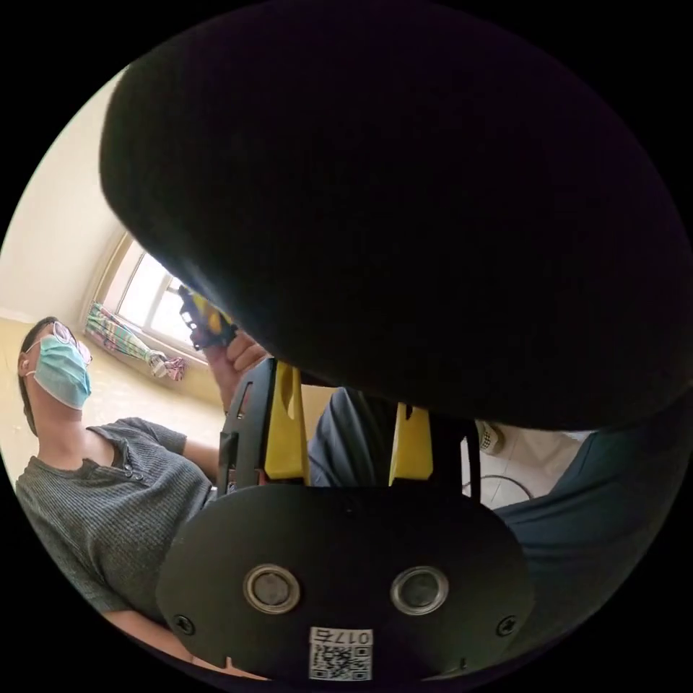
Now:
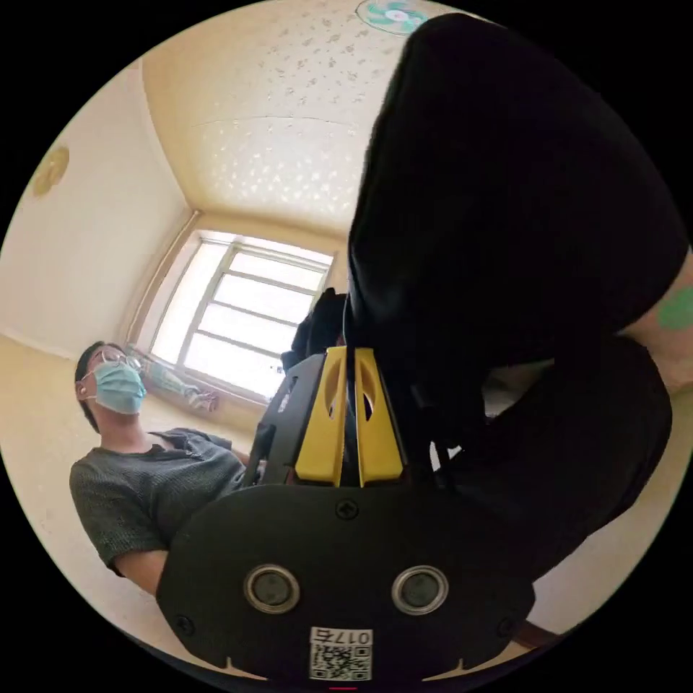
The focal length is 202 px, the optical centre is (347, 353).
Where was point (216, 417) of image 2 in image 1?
[184, 388]
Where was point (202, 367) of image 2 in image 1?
[171, 330]
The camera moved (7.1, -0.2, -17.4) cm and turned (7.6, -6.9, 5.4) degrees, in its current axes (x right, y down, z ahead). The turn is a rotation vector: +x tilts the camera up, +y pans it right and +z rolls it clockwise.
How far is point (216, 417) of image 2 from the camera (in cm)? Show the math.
In image 1: (184, 388)
Lens distortion: too large to triangulate
Estimated depth: about 175.3 cm
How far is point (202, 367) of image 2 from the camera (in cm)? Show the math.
In image 1: (171, 330)
Lens distortion: too large to triangulate
Estimated depth: about 200.0 cm
